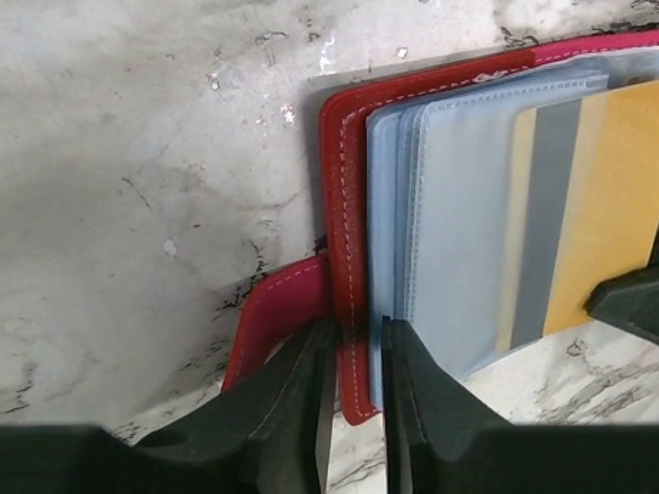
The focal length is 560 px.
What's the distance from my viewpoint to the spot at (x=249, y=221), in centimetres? About 12.6 centimetres from the camera.
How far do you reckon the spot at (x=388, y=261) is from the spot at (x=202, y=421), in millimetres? Straight line: 68 millimetres.
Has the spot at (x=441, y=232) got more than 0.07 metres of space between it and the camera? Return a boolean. true
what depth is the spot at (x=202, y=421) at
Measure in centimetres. The camera is 8.1 centimetres from the spot at (x=202, y=421).
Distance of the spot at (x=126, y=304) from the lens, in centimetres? Roughly 12.4 centimetres from the viewpoint.
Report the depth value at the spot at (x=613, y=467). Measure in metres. Looks like 0.030 metres.
